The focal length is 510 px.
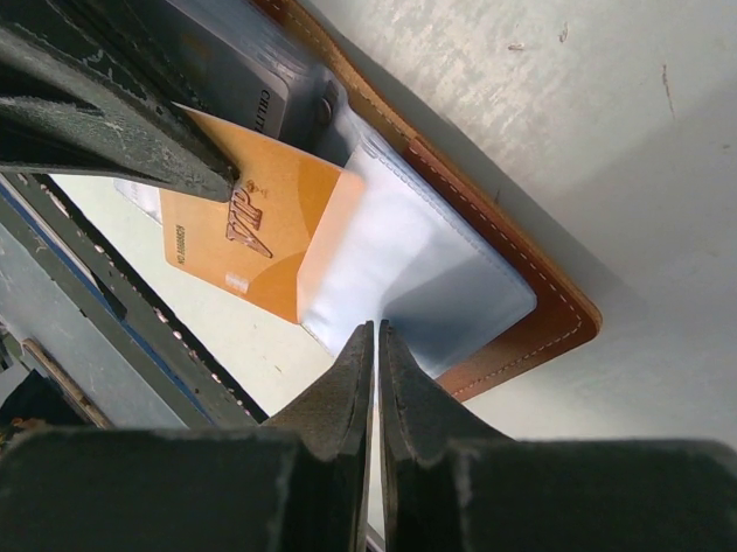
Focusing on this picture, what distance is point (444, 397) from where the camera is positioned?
3.59 inches

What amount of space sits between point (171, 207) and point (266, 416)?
165 mm

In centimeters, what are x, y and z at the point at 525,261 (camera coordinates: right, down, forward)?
(3.5, -0.3, 11.2)

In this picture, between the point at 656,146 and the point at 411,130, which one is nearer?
the point at 656,146

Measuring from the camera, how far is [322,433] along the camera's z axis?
0.07 meters

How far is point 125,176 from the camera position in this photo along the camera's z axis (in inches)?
5.06

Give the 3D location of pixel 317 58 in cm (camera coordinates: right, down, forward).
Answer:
(-1.2, -5.0, 11.6)

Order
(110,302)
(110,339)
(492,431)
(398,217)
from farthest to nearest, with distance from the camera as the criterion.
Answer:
(110,339) > (110,302) > (398,217) > (492,431)

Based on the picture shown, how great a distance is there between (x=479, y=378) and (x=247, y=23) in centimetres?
10.8

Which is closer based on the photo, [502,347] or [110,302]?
[502,347]

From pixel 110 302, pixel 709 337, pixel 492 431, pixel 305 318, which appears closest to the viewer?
pixel 492 431

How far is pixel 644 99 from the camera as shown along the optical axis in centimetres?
8.3

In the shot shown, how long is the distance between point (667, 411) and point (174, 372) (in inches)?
11.72

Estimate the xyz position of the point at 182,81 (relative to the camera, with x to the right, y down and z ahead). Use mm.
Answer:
(-43, -45, 116)

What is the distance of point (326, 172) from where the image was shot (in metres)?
0.12

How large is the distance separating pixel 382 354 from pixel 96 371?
1.526 feet

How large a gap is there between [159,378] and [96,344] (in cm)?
10.9

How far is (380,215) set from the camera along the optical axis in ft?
0.41

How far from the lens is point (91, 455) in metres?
0.03

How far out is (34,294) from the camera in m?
0.47

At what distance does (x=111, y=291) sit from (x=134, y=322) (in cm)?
2.5

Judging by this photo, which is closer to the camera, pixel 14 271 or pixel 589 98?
pixel 589 98

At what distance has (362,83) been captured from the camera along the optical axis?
0.375ft
